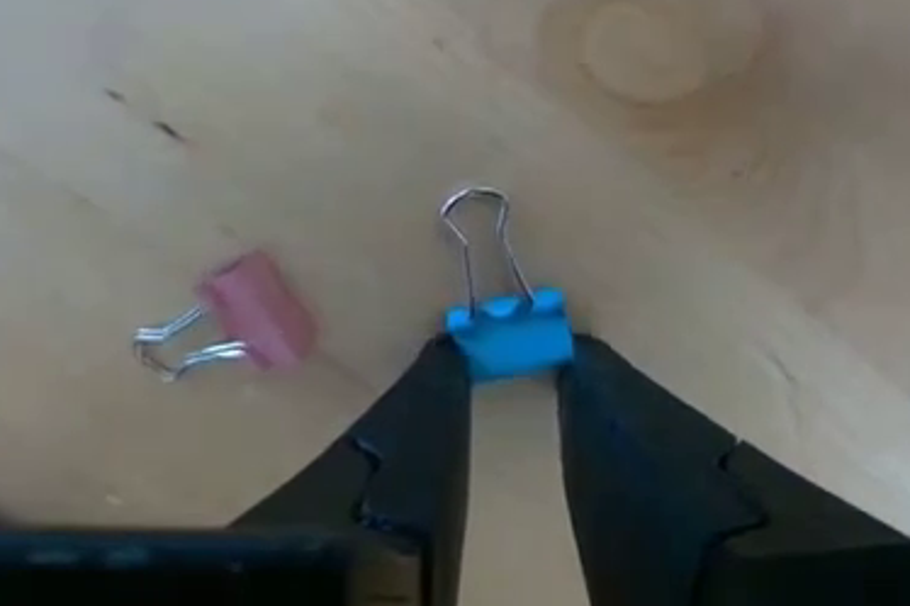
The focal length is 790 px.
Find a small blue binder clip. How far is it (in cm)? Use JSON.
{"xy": [509, 329], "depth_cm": 10.2}
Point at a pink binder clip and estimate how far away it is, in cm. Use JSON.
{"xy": [244, 293], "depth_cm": 10.6}
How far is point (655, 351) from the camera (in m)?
0.105
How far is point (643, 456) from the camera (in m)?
0.071
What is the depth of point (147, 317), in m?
0.109
